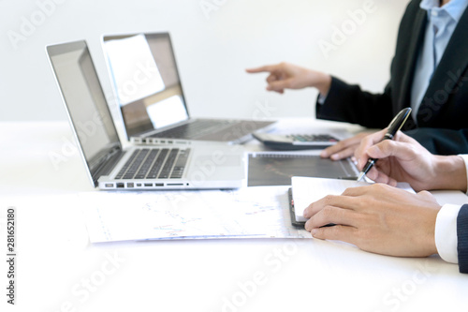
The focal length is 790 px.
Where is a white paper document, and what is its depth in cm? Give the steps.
Pixel: (189, 215)
Edge pixels: (84, 215), (288, 213)
Apparent size = √((288 − 84)² + (215 − 213)²) = 204 px
Physical size ≈ 26.9 cm
Depth = focal length × physical size / apparent size = 790 × 26.9 / 204 = 104.2 cm
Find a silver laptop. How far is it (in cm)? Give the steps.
Pixel: (134, 157)
Edge pixels: (48, 54), (235, 187)
Apparent size = √((235 − 48)² + (187 − 54)²) = 229 px
Physical size ≈ 34.8 cm
Depth = focal length × physical size / apparent size = 790 × 34.8 / 229 = 120.1 cm
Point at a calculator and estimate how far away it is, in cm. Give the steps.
Pixel: (296, 141)
Edge pixels: (252, 135), (338, 141)
Apparent size = √((338 − 252)² + (141 − 135)²) = 86 px
Physical size ≈ 14.9 cm
Depth = focal length × physical size / apparent size = 790 × 14.9 / 86 = 136.9 cm
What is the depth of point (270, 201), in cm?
108.2
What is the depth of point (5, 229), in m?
1.01
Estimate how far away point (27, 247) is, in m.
0.97
